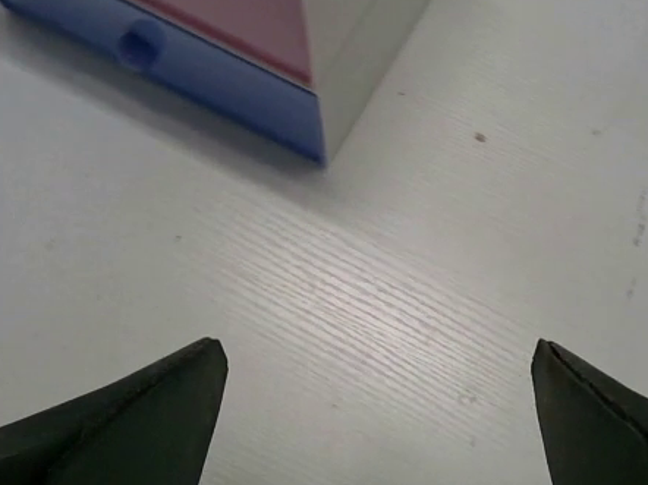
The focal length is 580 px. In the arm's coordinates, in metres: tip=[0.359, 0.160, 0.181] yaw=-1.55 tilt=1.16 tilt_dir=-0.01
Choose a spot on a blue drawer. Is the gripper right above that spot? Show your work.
Blue drawer: pixel (236, 88)
Where the gripper would land: (371, 406)
Offset right in the image ≈ -0.073 m
Offset up in the image ≈ 0.155 m
Image right, in the arm's axes = (cos(yaw), sin(yaw)) = (cos(-1.55), sin(-1.55)) = (0.021, -1.000)
Image up, in the arm's axes = (-sin(yaw), cos(yaw)) = (1.000, 0.021)
Move = offset right · image right + offset up · image up = -0.073 · (0.021, -1.000) + 0.155 · (1.000, 0.021) = (0.153, 0.076) m
New position = tip + move = (0.359, 0.160) + (0.153, 0.076) = (0.512, 0.236) m
Distance to move = √(0.153² + 0.076²) = 0.171 m
Lined up (within 0.02 m)? 0.171 ≥ 0.02, so no
